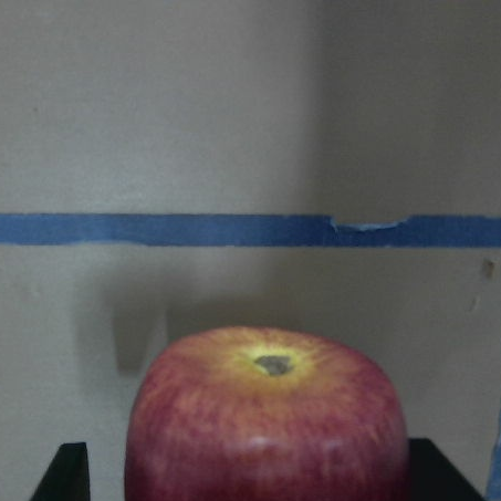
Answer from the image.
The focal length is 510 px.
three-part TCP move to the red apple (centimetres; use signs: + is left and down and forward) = [-0.1, -2.9, -4.8]
